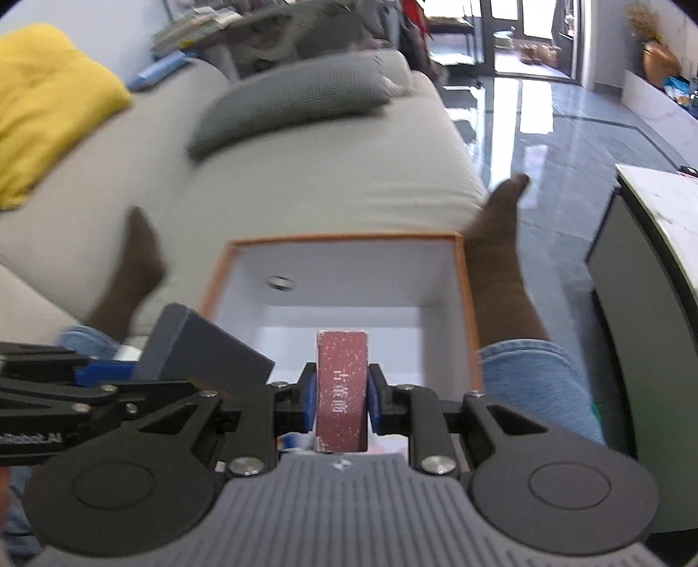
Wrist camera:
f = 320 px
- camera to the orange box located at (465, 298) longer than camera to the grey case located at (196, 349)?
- Yep.
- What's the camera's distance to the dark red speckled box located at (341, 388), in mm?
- 119 millimetres.
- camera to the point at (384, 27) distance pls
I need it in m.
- 1.00 metres.
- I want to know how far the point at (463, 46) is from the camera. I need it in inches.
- 63 inches.
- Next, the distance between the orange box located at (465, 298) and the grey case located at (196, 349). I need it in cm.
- 18 centimetres.
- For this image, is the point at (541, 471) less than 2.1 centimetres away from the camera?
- Nope.
